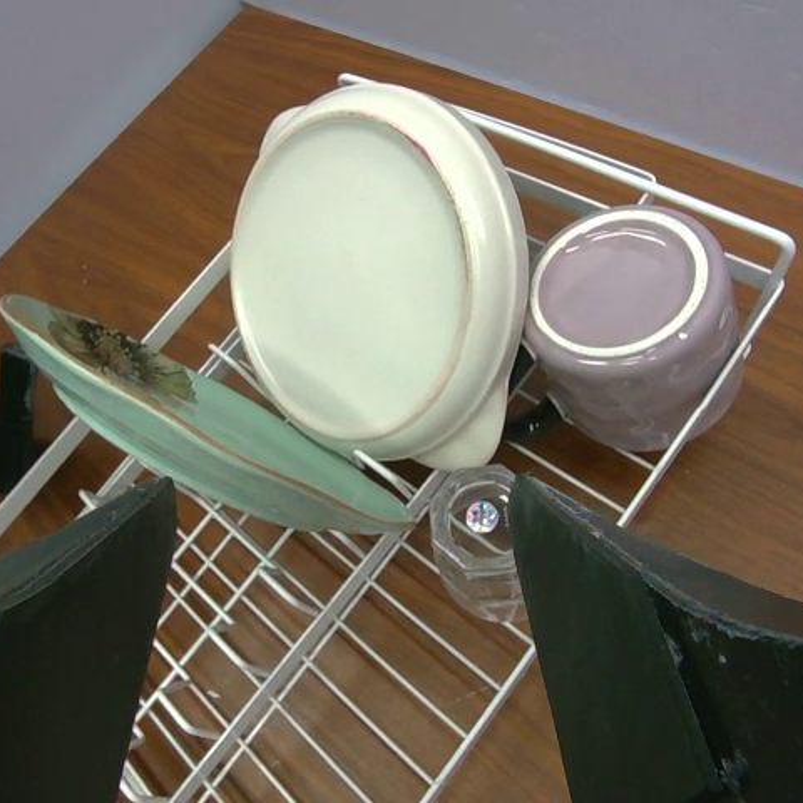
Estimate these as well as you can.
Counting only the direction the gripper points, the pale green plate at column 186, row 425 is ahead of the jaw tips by 0.05 meters.
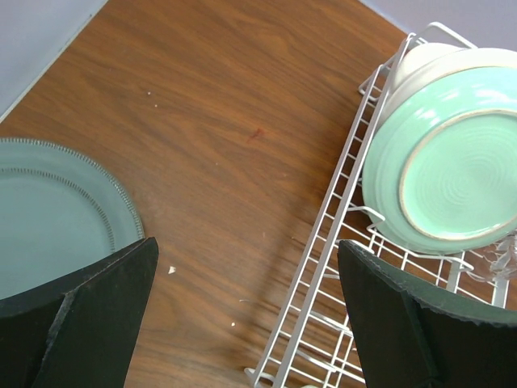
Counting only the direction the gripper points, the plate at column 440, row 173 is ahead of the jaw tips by 0.13 meters.
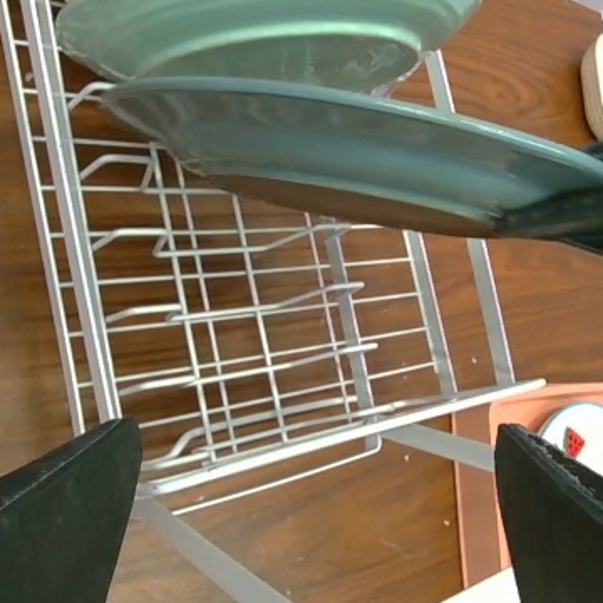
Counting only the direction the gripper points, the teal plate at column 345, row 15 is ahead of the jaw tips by 0.18 meters.
